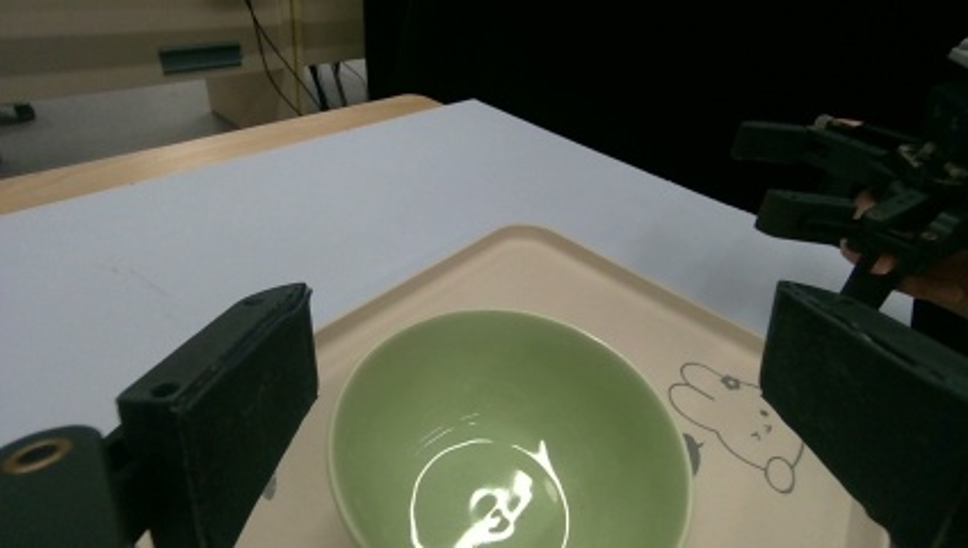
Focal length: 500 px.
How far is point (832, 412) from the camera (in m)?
0.077
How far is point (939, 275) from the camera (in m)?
0.278
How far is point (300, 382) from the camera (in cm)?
8.7
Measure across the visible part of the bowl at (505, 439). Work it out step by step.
True size: about 12.1 cm
Edges: (332, 429), (676, 429)
Apparent size = 676 - 332 = 344 px
